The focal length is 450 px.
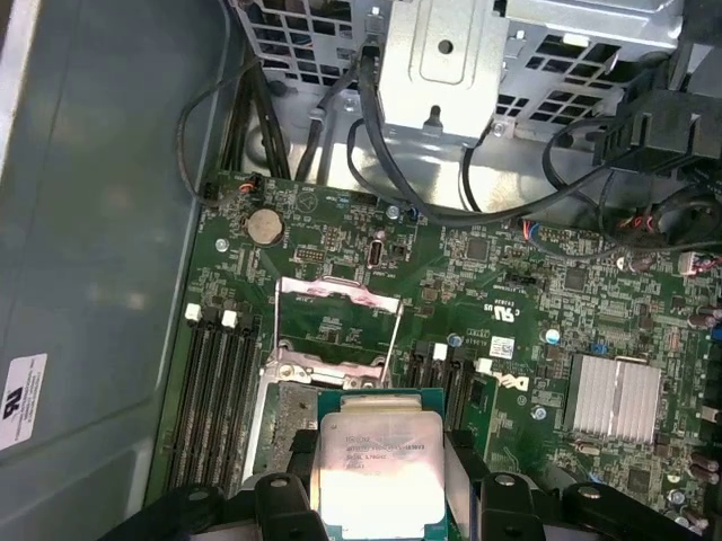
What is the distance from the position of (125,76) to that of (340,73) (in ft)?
0.401

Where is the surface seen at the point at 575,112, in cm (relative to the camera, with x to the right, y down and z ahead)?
(12.2, -9.2, 24.9)

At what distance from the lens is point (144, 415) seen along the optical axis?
239 mm

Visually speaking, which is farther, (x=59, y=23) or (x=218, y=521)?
(x=59, y=23)

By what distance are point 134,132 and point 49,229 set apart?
2.46 inches

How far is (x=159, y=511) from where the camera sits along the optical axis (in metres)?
0.098

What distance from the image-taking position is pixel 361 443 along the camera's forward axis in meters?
0.155

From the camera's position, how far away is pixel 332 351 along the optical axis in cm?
25.5

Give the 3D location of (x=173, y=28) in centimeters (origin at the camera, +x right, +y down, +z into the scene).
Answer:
(-8.3, -11.1, 19.9)

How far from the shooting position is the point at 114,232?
180mm

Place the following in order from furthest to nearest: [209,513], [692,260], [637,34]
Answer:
[692,260] → [637,34] → [209,513]

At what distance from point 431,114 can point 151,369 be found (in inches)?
7.50

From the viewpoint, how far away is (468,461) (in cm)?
12.7

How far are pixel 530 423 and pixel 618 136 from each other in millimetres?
156

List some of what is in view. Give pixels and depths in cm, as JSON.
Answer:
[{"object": "cpu cover", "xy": [363, 296], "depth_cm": 25.6}]

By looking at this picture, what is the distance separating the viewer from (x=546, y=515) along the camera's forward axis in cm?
10.5

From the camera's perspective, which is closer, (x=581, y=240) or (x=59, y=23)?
(x=59, y=23)

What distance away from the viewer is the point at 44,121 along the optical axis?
12.6 cm
